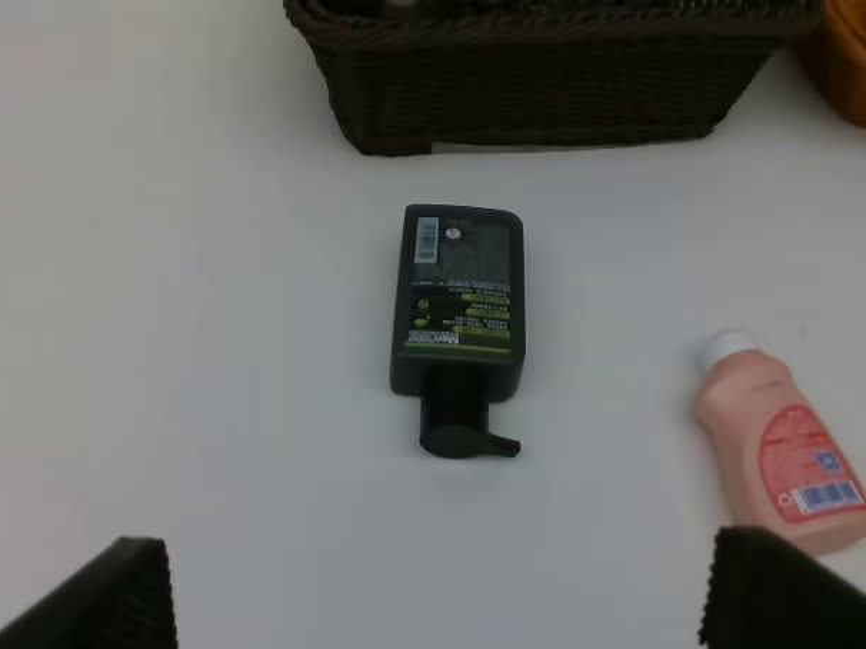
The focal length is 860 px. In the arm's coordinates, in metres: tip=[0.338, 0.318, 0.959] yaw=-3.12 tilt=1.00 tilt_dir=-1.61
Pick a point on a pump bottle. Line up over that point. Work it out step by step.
Pump bottle: pixel (459, 306)
Where the gripper would land: below the image
Error right in the image ≈ 0.038 m
Error up in the image ≈ 0.207 m
Image right, in the arm's axes = (cos(yaw), sin(yaw)) = (cos(-3.12), sin(-3.12)) = (-1.000, -0.022)
Image up, in the arm's axes = (-sin(yaw), cos(yaw)) = (0.022, -1.000)
Move = error right × image right + error up × image up = 0.038 × (-1.000, -0.022) + 0.207 × (0.022, -1.000) = (-0.033, -0.208) m
Goal = tip + move = (0.338, 0.318) + (-0.033, -0.208) = (0.305, 0.110) m
Length of the move = √((-0.033)² + (-0.208)²) = 0.211 m
Lined up to begin with (within 0.02 m)? 0.211 ≥ 0.02, so no
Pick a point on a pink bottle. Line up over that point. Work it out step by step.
Pink bottle: pixel (773, 445)
Where the gripper would land: below the image
Error right in the image ≈ 0.176 m
Error up in the image ≈ 0.137 m
Image right, in the arm's axes = (cos(yaw), sin(yaw)) = (cos(-3.12), sin(-3.12)) = (-1.000, -0.022)
Image up, in the arm's axes = (-sin(yaw), cos(yaw)) = (0.022, -1.000)
Move = error right × image right + error up × image up = 0.176 × (-1.000, -0.022) + 0.137 × (0.022, -1.000) = (-0.173, -0.141) m
Goal = tip + move = (0.338, 0.318) + (-0.173, -0.141) = (0.165, 0.177) m
Length of the move = √((-0.173)² + (-0.141)²) = 0.223 m
Lined up to begin with (within 0.02 m)? 0.223 ≥ 0.02, so no
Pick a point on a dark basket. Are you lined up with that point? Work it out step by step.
Dark basket: pixel (552, 93)
Where the gripper would land: below the image
Error right in the image ≈ 0.095 m
Error up in the image ≈ 0.353 m
Image right, in the arm's axes = (cos(yaw), sin(yaw)) = (cos(-3.12), sin(-3.12)) = (-1.000, -0.022)
Image up, in the arm's axes = (-sin(yaw), cos(yaw)) = (0.022, -1.000)
Move = error right × image right + error up × image up = 0.095 × (-1.000, -0.022) + 0.353 × (0.022, -1.000) = (-0.087, -0.355) m
Goal = tip + move = (0.338, 0.318) + (-0.087, -0.355) = (0.251, -0.037) m
Length of the move = √((-0.087)² + (-0.355)²) = 0.366 m
Lined up (within 0.02 m)? 0.366 ≥ 0.02, so no
